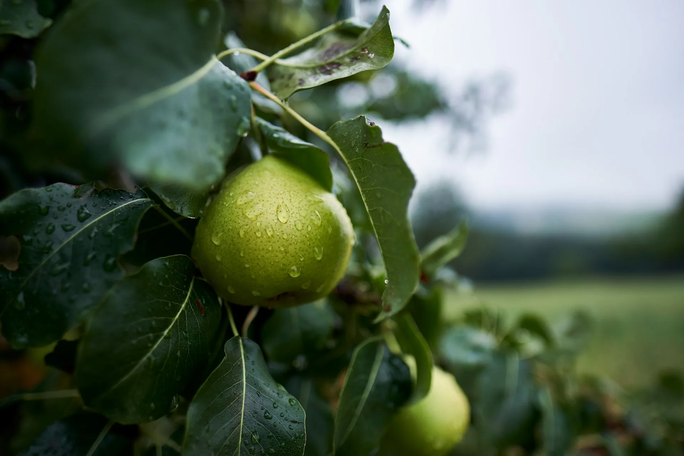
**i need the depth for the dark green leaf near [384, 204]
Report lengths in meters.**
Approx. 0.206 meters.

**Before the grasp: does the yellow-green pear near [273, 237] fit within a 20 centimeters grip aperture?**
Yes.

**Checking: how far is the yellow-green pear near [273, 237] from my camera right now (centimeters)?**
Approx. 20.2 centimeters.

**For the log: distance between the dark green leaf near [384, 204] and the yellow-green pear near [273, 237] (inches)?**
Approx. 1.8 inches.

